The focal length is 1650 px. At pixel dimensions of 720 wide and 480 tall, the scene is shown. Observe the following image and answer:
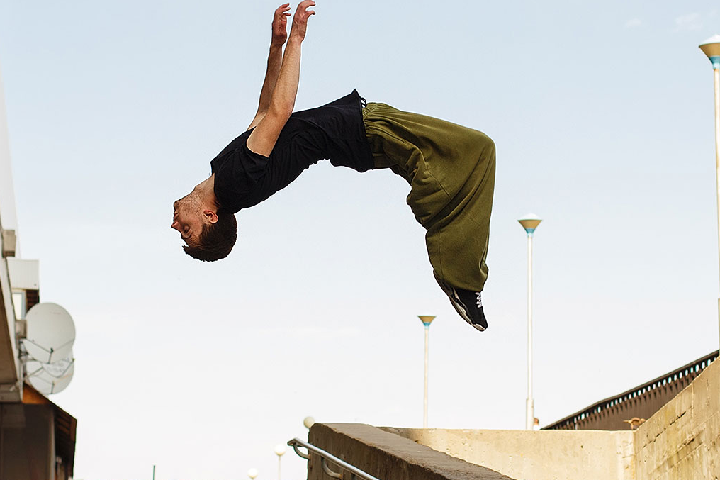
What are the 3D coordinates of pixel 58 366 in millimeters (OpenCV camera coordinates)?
(-6760, 2841, 37295)

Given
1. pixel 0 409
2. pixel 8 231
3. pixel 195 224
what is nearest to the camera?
pixel 195 224

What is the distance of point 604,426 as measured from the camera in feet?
95.9

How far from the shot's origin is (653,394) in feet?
85.3

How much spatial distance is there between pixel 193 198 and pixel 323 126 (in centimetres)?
61

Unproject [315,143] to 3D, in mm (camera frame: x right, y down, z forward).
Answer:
(-177, -385, 6602)

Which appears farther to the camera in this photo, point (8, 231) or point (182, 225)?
point (8, 231)

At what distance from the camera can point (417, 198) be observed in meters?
6.70

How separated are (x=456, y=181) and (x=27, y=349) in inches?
1217

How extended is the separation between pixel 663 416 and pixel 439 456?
25.4 ft

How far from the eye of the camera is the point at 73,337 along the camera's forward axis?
3724cm

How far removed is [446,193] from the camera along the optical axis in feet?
21.9

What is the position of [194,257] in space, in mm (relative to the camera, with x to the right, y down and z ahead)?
(-684, 70, 6856)

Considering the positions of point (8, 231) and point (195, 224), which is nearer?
point (195, 224)

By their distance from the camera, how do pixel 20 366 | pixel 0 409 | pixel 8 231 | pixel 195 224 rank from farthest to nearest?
pixel 0 409 > pixel 20 366 > pixel 8 231 > pixel 195 224

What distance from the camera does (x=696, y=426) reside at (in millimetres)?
13912

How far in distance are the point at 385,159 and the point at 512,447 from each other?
10702 millimetres

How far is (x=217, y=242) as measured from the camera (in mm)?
6775

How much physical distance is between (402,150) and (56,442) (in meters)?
45.6

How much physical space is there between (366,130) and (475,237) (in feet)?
2.06

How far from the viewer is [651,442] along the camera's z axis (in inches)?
620

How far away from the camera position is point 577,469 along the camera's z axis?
1675 cm
